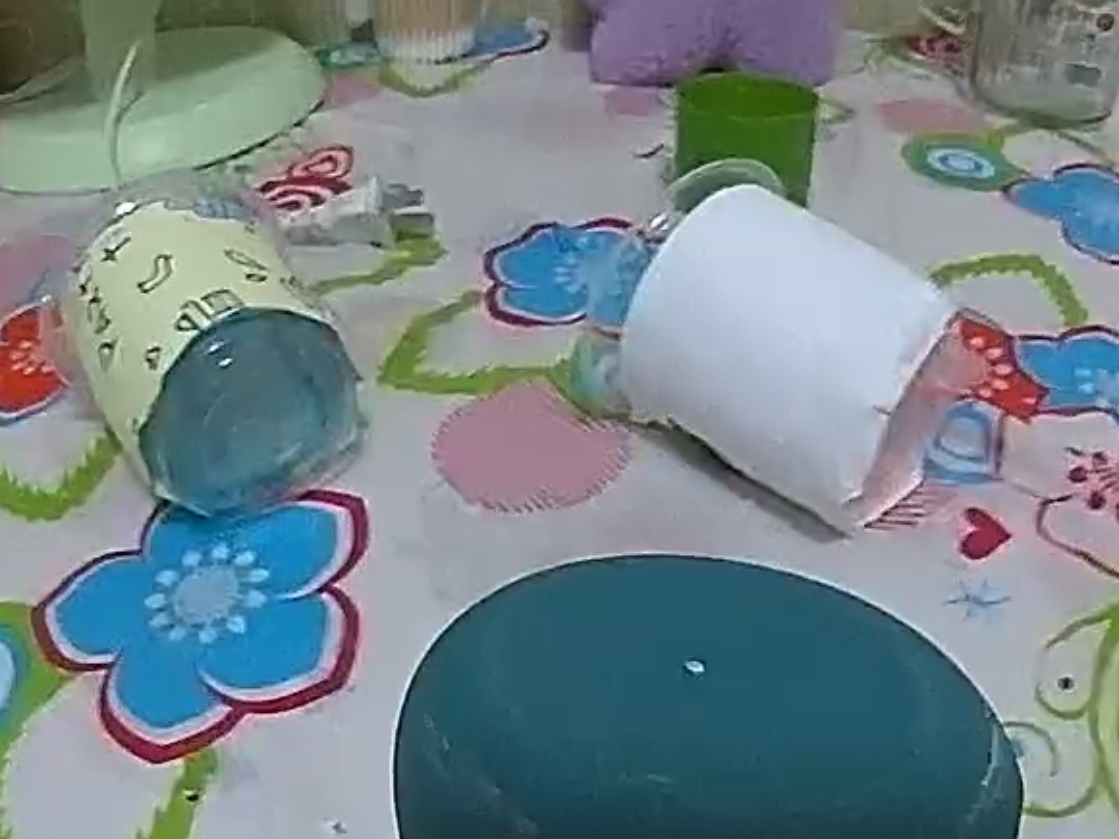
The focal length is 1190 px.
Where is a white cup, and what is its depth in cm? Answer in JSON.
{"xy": [797, 378], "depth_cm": 26.5}
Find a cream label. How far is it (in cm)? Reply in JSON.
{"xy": [176, 284], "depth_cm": 25.9}
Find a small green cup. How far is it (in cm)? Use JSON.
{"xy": [743, 132], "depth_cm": 38.9}
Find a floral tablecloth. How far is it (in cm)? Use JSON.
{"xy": [1067, 774], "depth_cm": 24.2}
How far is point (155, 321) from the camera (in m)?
0.25
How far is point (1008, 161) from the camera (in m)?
0.48
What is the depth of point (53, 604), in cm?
26.6
